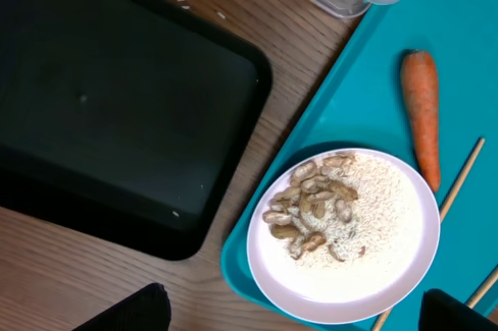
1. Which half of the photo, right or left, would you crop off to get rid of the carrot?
right
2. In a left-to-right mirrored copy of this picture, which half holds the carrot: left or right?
left
